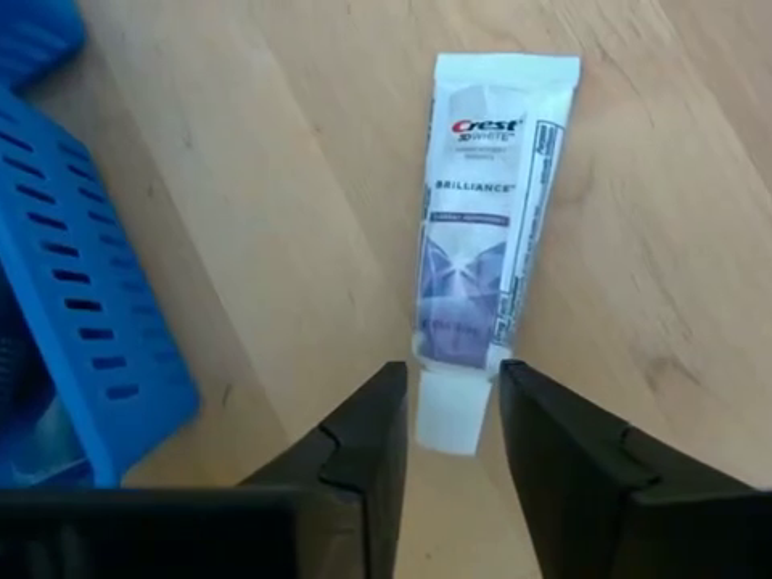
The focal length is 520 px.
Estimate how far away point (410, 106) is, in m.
0.142
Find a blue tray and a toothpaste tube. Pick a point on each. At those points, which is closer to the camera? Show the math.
Blue tray: at (53, 306), depth ≈ 10.1 cm
Toothpaste tube: at (483, 229), depth ≈ 12.3 cm
Comparison: 10.1 < 12.3
Answer: blue tray
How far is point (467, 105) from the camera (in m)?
0.134
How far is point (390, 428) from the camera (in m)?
0.075
